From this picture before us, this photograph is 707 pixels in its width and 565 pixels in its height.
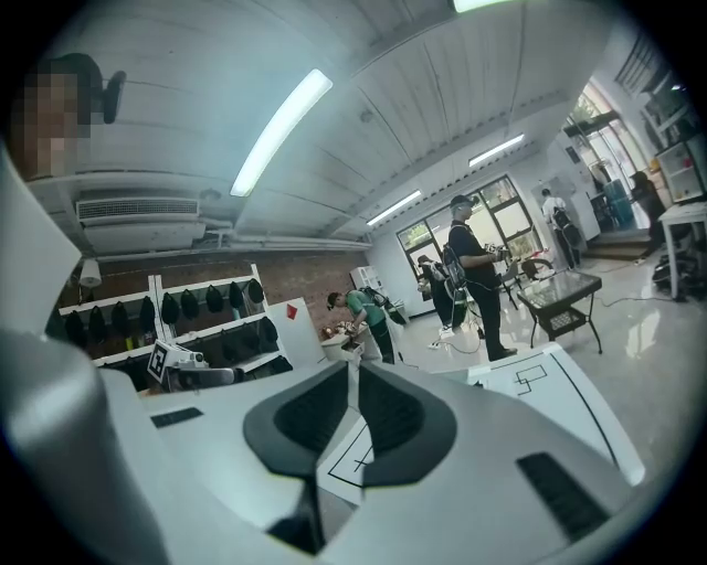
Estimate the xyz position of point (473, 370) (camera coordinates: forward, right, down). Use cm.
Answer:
(54.0, 48.0, 36.6)

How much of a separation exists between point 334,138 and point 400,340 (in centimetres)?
340.1

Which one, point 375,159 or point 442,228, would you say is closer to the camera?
point 375,159

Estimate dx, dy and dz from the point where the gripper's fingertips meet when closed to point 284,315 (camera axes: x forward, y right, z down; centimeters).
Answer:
(165.6, -77.6, 34.3)

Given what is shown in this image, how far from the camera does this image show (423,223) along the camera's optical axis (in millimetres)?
4199

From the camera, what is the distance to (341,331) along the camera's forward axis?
2.94m

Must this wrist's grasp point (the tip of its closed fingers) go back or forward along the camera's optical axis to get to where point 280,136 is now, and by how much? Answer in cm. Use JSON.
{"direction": "forward", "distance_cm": 79.7}

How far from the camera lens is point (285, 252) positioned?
2.84 meters

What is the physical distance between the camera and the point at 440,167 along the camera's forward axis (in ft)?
8.65

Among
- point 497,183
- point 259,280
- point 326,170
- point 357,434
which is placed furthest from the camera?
point 497,183

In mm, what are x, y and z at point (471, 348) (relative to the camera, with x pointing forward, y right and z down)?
(1828, 1523, 896)

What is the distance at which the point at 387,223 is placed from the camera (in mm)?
4500

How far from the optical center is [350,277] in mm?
4085

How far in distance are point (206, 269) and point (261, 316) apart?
1099 millimetres

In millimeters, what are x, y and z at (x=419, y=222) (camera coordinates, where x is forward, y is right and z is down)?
(4253, 1767, -1571)

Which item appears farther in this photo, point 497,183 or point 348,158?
point 497,183

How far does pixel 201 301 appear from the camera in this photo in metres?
1.45

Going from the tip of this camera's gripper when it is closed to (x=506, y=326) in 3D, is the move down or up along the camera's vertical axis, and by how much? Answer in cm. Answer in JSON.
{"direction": "down", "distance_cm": 59.7}

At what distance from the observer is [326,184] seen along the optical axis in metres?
2.19

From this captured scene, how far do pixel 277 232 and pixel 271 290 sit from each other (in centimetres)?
111.6

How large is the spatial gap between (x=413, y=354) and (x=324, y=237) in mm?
2810

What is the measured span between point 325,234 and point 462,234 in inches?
107.93

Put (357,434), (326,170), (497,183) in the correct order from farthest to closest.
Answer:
(497,183), (326,170), (357,434)

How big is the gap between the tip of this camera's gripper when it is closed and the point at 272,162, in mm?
2063

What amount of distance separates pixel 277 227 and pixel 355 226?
74.47 inches

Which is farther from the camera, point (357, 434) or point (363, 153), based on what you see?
point (363, 153)

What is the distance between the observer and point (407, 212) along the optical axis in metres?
4.17
